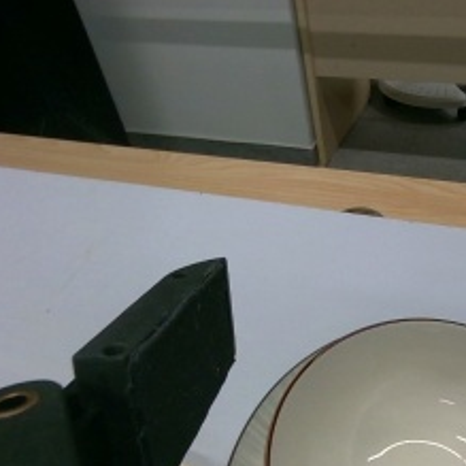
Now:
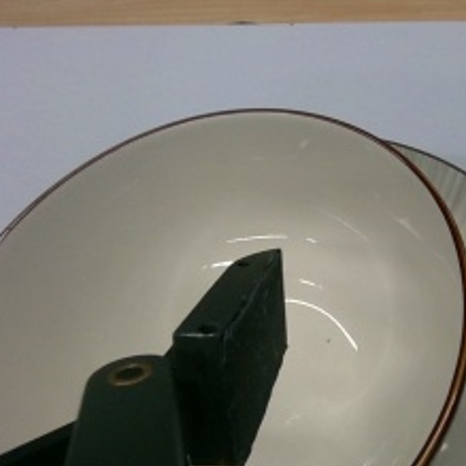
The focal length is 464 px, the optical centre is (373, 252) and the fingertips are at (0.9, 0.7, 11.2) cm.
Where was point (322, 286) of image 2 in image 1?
[458, 437]
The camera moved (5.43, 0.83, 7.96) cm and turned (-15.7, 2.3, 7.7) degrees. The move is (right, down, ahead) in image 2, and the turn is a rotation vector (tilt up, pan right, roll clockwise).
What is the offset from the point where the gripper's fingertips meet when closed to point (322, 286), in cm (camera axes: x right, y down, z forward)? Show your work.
Same point in image 1: (458, 437)
Lens distortion: small
Corrected for the turn = (458, 437) rotated by (15.7, -2.3, -7.7) degrees = (448, 290)
Parallax in x = 448 - 322 = 126 px
Pixels from centre = 448 - 373 = 75 px
Depth = (focal length · move right - pixels from centre · move ahead) / parallax = (464 · 5.43 - 75 · 7.96) / 126 = (2519.52 - 597) / 126 = 1922.52 / 126 = 15.3 cm
Right of the camera = (x - centre x) · depth / focal length = (322 - 373) · 15.3 / 464 = -1.7 cm
Down from the camera = (y - centre y) · depth / focal length = (286 - 252) · 15.3 / 464 = 1.1 cm
From the fingertips = (right, down, depth) - fingertips = (-1.7, 1.1, 15.3) - (0.9, 0.7, 11.2) = (-2.6, 0.4, 4.1) cm
Between the fingers? no
